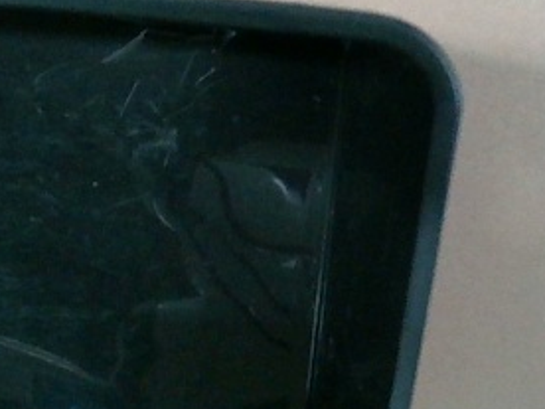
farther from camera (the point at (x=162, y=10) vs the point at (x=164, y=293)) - the point at (x=164, y=293)
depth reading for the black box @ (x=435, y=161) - 11.6 centimeters
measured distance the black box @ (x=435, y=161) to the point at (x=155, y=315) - 14.5 centimeters
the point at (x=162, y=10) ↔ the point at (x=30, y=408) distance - 17.0 centimeters
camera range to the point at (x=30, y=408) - 25.3 centimeters
